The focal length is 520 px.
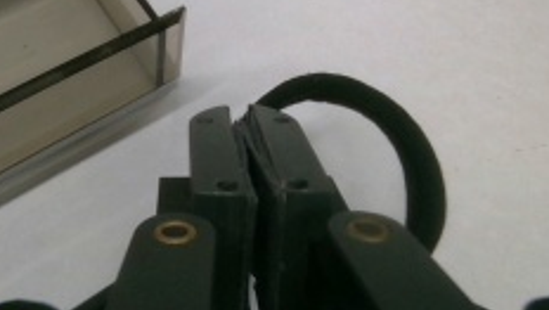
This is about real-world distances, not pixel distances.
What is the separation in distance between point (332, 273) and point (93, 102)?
72 millimetres

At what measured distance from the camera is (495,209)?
0.14 m

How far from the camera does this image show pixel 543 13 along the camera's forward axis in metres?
0.17

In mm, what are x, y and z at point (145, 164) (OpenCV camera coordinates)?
(-32, 2, 126)

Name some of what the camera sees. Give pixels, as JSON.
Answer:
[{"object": "black hair tie", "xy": [405, 147]}]

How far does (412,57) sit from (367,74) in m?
0.01

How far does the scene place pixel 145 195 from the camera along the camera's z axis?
0.403ft

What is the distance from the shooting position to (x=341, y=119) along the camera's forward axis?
14.2 centimetres

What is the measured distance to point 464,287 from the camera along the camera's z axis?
0.13m

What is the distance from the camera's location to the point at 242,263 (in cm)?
7.6

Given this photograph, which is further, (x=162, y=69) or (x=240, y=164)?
(x=162, y=69)

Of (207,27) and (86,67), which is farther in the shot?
(207,27)

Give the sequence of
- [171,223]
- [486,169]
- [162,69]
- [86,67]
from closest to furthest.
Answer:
[171,223]
[86,67]
[162,69]
[486,169]

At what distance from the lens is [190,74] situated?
13.8 centimetres

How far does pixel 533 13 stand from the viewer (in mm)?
170

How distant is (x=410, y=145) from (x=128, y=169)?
0.213 feet

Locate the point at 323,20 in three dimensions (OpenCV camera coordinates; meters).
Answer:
(0.014, -0.040, 0.154)
